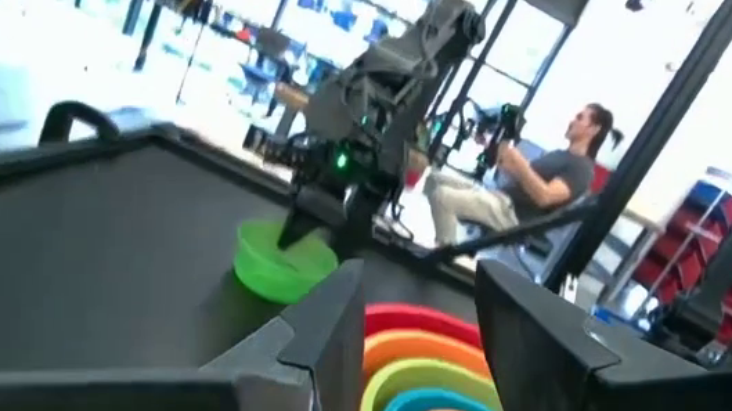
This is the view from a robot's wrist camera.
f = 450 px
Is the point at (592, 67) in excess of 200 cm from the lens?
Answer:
Yes
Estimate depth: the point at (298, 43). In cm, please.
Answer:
I'd say 359.0 cm.
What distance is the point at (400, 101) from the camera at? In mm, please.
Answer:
525 mm, roughly.
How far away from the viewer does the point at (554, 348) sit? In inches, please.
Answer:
Around 2.6 in.
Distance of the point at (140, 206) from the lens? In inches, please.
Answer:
I'd estimate 22.1 in.
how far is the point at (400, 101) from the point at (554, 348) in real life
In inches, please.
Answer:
It's about 18.9 in.
